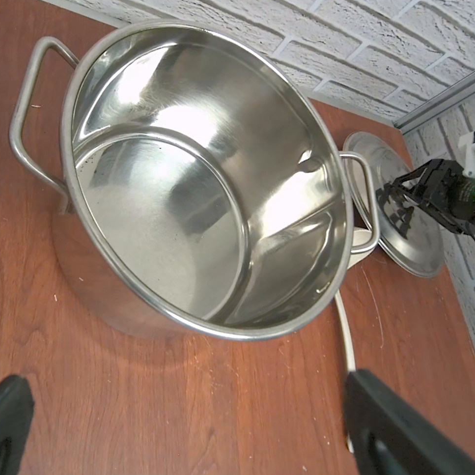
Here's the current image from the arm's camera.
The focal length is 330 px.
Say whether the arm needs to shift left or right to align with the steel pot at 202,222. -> Right.
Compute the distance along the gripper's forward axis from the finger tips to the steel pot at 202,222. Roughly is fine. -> 30 cm.
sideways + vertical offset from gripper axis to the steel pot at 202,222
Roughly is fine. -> 1 cm to the right and 13 cm down.
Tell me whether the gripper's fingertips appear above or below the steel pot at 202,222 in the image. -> Below.
